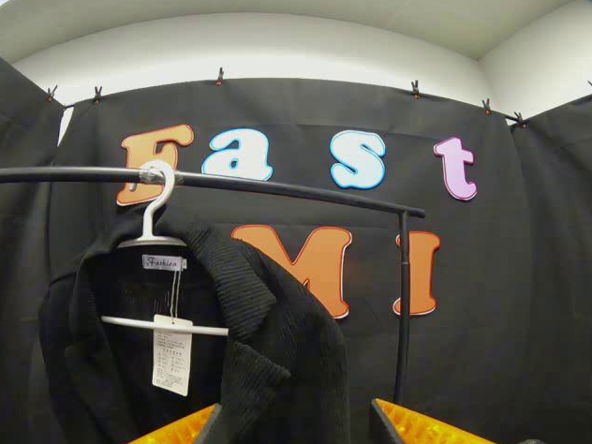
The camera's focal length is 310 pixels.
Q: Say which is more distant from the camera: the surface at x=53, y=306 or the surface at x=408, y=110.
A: the surface at x=408, y=110
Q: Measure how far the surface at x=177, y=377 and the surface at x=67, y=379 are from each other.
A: 0.178 metres
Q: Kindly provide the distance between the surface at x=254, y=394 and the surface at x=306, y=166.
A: 0.947 metres
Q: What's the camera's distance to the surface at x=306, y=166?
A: 1.049 metres
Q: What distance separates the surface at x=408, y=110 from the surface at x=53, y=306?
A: 1.372 metres
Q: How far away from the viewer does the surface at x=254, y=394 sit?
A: 0.178 metres
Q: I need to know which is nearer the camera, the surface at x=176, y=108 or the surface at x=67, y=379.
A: the surface at x=67, y=379
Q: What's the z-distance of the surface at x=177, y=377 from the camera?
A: 0.287 metres
